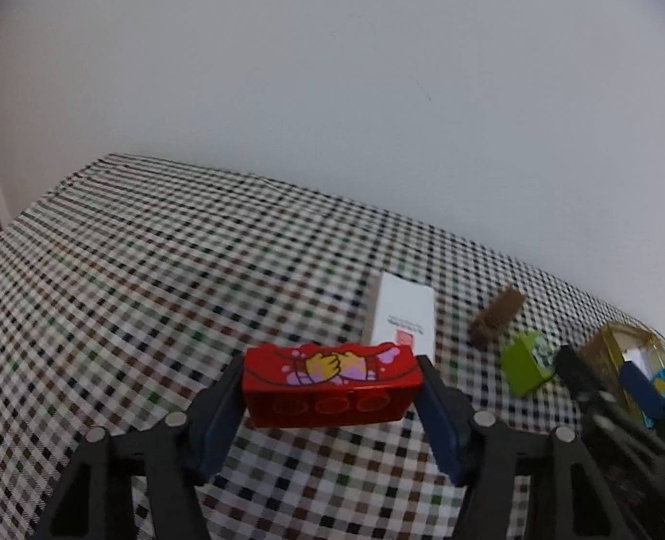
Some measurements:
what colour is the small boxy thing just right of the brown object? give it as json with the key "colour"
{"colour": "green"}
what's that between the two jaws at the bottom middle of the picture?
it's a red toy-like block with a picture of yellow hands on it.
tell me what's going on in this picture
a dark gripper is holding a red block with a pair of yellow hands drawn on it, above a black and white checked cloth. behind it are a white box, a small brown object and a green boxy item, with part of a gold-coloured container at the right edge. a plain pale wall fills the background.
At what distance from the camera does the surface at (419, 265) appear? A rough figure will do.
In this image, the depth of the surface at (419, 265) is roughly 262 mm.
